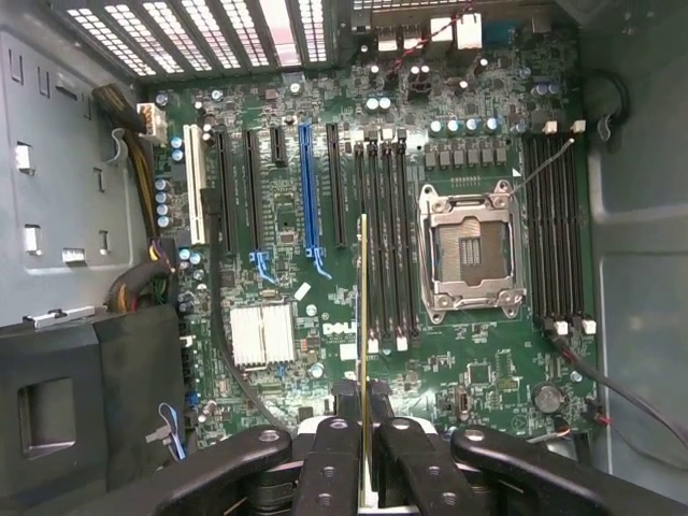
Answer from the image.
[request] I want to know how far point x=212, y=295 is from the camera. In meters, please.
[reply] about 0.315 meters
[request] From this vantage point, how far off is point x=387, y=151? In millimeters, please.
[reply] about 312 millimeters
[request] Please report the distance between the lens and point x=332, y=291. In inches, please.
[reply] about 12.6 inches
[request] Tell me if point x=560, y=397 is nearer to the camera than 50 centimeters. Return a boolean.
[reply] true
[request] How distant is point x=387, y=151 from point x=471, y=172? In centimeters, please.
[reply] about 6.5 centimeters
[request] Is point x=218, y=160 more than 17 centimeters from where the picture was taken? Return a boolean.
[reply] true
